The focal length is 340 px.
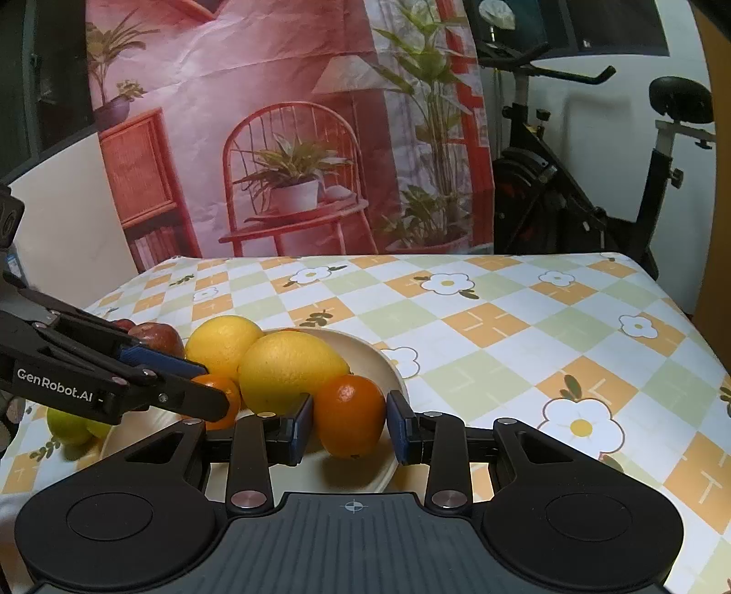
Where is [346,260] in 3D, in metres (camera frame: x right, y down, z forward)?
(-0.005, -0.083, 0.472)

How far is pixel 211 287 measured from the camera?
0.473 metres

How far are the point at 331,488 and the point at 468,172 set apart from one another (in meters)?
1.180

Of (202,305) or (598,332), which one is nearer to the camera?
(598,332)

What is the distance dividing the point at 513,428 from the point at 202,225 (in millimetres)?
981

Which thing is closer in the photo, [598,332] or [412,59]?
[598,332]

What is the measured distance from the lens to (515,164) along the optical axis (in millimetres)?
1055

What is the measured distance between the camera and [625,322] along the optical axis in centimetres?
22.5

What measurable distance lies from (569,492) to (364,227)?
1062mm

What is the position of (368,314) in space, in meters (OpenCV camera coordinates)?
(0.016, -0.005, 0.322)

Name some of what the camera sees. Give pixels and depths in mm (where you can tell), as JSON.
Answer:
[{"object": "printed backdrop", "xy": [283, 137], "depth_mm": 861}, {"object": "green fruit", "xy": [69, 427], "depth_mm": 193}, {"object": "checked flower cloth", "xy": [526, 329], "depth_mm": 251}, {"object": "exercise bike", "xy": [571, 192]}, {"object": "cream plate", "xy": [379, 361], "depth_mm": 210}]

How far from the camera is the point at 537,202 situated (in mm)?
1030

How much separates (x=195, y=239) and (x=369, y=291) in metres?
0.739

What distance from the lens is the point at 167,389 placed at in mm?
147

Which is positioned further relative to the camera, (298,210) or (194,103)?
(298,210)

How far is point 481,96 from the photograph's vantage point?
959mm

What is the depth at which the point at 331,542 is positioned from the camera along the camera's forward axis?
46 millimetres

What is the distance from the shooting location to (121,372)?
12.4 centimetres
